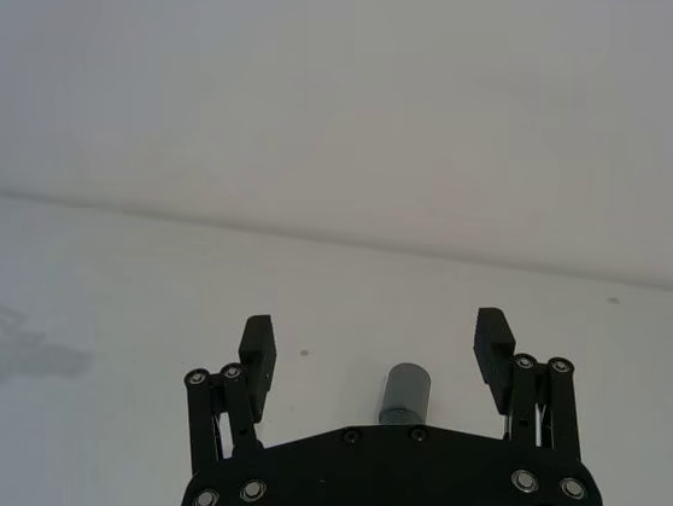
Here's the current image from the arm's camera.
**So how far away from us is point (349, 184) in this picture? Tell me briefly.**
Around 16 inches.

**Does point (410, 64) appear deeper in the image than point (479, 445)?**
yep

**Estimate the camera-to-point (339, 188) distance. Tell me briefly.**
The camera is 17 inches from point (339, 188).

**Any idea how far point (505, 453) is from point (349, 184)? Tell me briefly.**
Estimated: 13 inches.

